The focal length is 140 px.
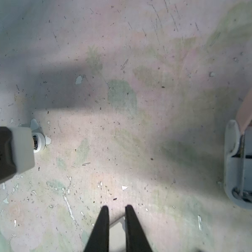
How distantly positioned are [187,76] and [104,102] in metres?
0.091

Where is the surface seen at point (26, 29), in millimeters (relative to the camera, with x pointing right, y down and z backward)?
(-158, -143, -218)

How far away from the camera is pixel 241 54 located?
13.0cm

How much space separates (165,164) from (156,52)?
10.7cm

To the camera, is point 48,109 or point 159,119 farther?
point 48,109

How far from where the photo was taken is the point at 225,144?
0.130 meters

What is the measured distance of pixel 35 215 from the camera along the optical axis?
0.204m

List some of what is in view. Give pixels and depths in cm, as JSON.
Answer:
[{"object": "stapler", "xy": [250, 166], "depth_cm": 11.3}]

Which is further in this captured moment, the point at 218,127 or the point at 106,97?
the point at 106,97

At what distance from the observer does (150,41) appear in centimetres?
15.5

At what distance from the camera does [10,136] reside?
0.078m

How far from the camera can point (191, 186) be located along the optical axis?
139mm

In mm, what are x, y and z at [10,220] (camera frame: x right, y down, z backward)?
(-199, 153, -223)

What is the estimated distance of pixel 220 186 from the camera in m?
0.132

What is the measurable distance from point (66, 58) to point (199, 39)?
15.6 centimetres

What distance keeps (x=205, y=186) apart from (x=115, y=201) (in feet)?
0.309

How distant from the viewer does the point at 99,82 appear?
17.4 cm

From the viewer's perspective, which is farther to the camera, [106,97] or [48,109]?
[48,109]
